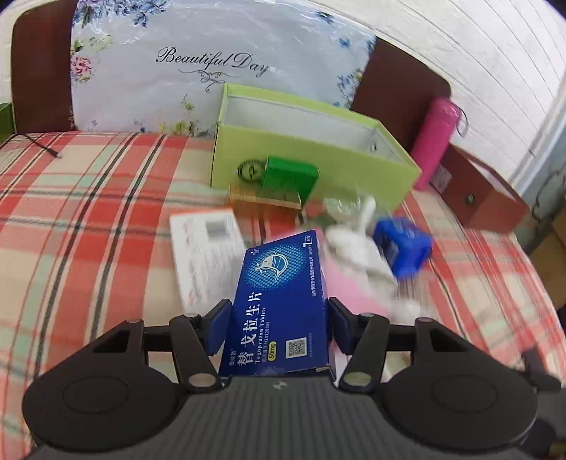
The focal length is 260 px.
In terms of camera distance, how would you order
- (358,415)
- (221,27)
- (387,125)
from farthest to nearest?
(387,125) > (221,27) > (358,415)

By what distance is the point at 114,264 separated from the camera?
0.208 m

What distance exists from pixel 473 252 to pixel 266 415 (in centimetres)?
51.1

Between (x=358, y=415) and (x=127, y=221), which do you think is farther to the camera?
(x=127, y=221)

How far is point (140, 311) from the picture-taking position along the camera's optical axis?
0.189 meters

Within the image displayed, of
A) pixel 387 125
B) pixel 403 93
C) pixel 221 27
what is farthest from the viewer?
pixel 387 125

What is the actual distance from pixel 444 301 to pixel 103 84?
0.603 metres

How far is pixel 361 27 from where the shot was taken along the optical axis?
0.305m

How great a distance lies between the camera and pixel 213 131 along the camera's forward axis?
40.7 cm

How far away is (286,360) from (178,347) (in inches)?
2.31

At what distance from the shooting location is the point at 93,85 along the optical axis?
0.290m

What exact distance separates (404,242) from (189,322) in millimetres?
238

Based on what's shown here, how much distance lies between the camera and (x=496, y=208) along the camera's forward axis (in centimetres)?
41.1

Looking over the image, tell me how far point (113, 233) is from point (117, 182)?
84 millimetres

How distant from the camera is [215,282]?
20.8 centimetres

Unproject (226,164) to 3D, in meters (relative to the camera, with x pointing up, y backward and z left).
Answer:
(0.085, -0.286, 0.059)

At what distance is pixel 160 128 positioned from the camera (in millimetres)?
383

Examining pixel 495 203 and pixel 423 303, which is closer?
pixel 423 303

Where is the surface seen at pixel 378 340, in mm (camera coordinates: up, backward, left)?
(-35, -83, -35)

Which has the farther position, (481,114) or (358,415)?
(481,114)

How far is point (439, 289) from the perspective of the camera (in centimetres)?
31.0

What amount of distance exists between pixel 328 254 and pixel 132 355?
0.176 m

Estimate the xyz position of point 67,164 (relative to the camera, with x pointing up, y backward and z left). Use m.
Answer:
(0.104, -0.267, 0.295)
